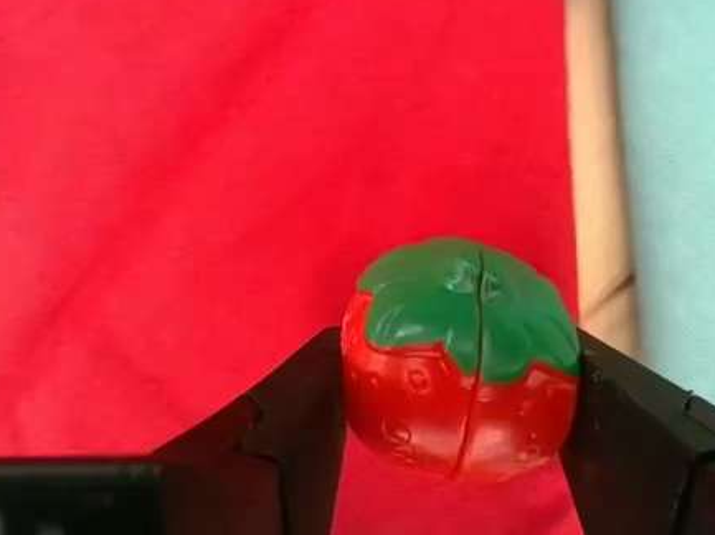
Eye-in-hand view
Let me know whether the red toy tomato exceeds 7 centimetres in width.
no

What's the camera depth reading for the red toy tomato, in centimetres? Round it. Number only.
8

